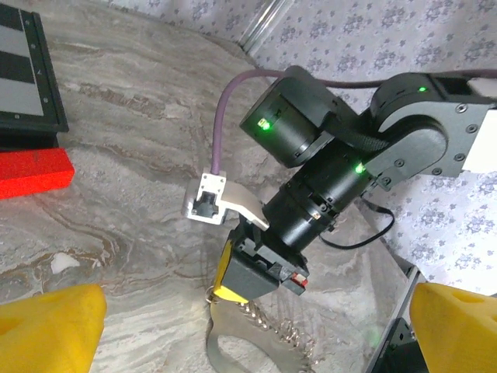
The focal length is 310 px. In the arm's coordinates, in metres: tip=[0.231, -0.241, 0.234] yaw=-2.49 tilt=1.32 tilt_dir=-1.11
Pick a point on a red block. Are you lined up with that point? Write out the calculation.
Red block: pixel (30, 172)
Spot straight below the gripper: below the picture
Offset right in the picture ≈ -0.110 m
Offset up in the picture ≈ 0.153 m
Picture right, in the arm's axes = (cos(yaw), sin(yaw)) = (cos(-2.49), sin(-2.49)) = (-0.795, -0.606)
Picture up, in the arm's axes = (-sin(yaw), cos(yaw)) = (0.606, -0.795)
Move = offset right × picture right + offset up × picture up = -0.110 × (-0.795, -0.606) + 0.153 × (0.606, -0.795) = (0.180, -0.055) m
Goal = tip + move = (0.231, -0.241) + (0.180, -0.055) = (0.411, -0.296) m
Distance to move = √(0.180² + (-0.055)²) = 0.188 m
Lined up (within 0.02 m)? 0.188 ≥ 0.02, so no
